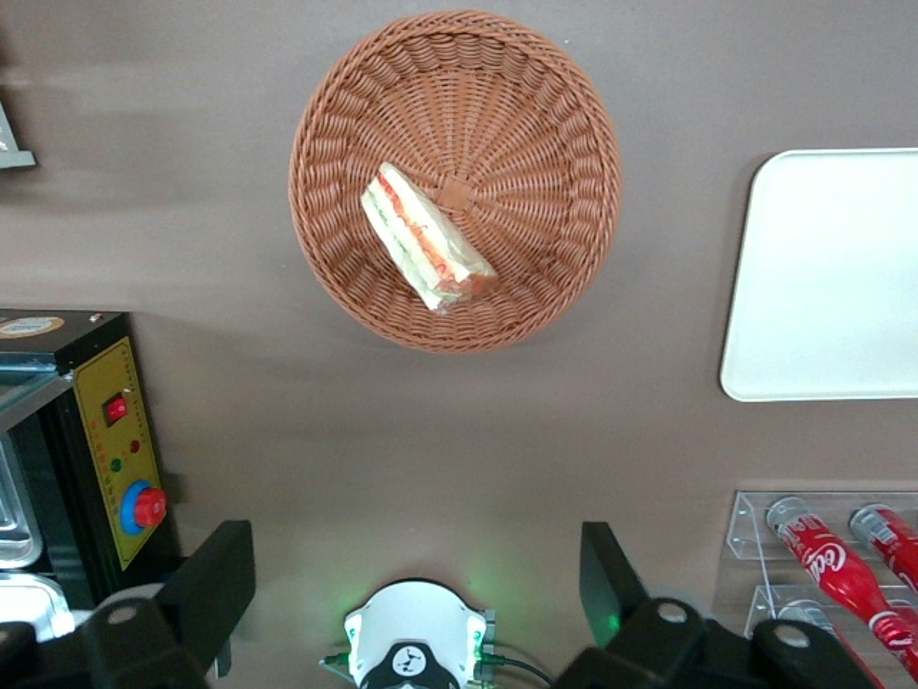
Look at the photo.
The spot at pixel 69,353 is 0.104 metres above the tabletop.
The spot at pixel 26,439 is 0.133 metres above the tabletop.
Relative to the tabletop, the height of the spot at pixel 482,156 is 0.017 metres.
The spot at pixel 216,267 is 0.000 metres above the tabletop.
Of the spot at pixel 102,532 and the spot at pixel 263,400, the spot at pixel 263,400 is lower.
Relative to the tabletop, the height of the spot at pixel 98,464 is 0.106 metres.
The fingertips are 0.432 metres off the tabletop.
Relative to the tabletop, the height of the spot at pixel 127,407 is 0.046 metres.
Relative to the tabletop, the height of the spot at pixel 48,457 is 0.135 metres.
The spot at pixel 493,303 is 0.020 metres above the tabletop.
